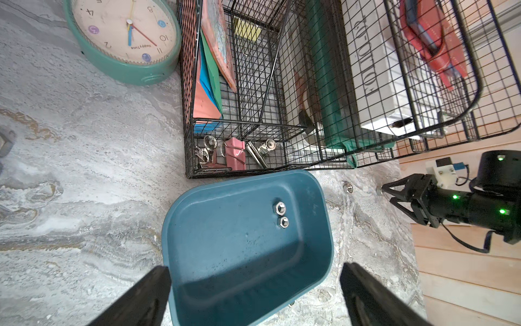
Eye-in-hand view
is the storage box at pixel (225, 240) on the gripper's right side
No
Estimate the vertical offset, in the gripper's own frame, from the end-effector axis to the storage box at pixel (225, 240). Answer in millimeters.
The gripper's vertical error to the storage box at pixel (225, 240), expressed in its own frame, is 128 millimeters down.
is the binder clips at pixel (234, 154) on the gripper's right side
No
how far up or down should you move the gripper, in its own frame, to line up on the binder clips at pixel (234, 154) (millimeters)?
The up/down move of the end effector in its own frame that lines it up with the binder clips at pixel (234, 154) is 22 millimeters down.
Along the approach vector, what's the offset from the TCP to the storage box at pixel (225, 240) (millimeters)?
In the gripper's forward direction, the gap from the tips to the storage box at pixel (225, 240) measures 136 millimeters.
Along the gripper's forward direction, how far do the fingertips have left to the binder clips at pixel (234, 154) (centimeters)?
The approach-axis offset between the TCP and the binder clips at pixel (234, 154) is 19.5 centimeters.
